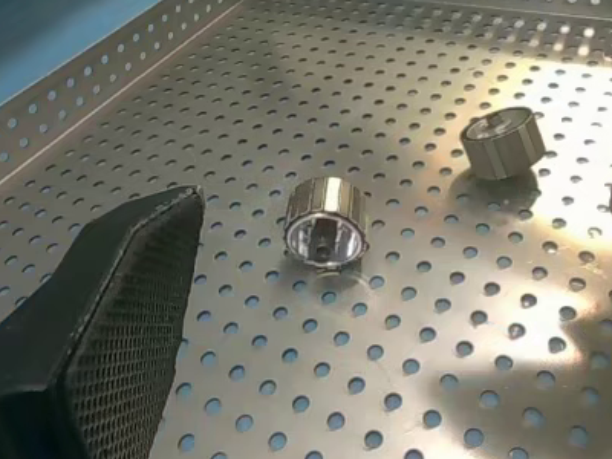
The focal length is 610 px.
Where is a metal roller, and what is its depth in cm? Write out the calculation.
Pixel: (502, 141)
Endpoints: (468, 156), (539, 132)
Size in pixels = √((539 − 468)² + (156 − 132)²) = 75 px
Actual size ≈ 3.3 cm
Depth = focal length × actual size / size in pixels = 610 × 3.3 / 75 = 26.8 cm
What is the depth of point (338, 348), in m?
0.233
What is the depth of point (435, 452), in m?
0.196
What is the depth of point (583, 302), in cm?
23.0
